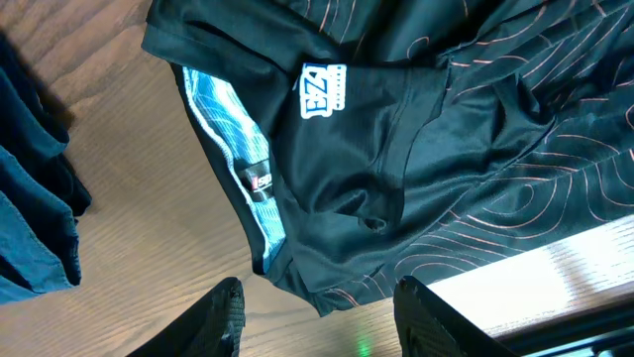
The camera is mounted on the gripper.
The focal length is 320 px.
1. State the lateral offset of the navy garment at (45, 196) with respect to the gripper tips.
18.9 centimeters left
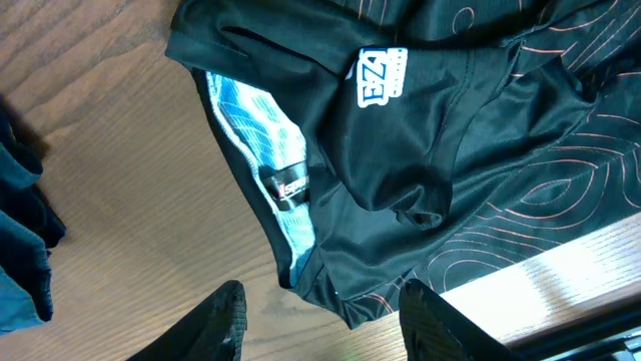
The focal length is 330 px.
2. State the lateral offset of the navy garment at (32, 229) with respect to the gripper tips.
21.1 centimeters left
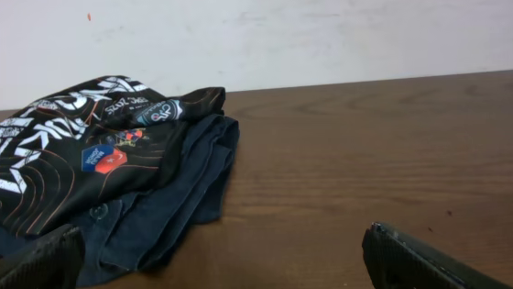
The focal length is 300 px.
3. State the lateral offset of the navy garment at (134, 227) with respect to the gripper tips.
7.2 centimeters left
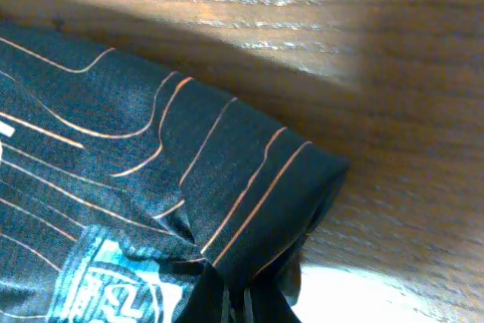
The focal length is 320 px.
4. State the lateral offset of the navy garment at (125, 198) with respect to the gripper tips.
3.5 centimeters left
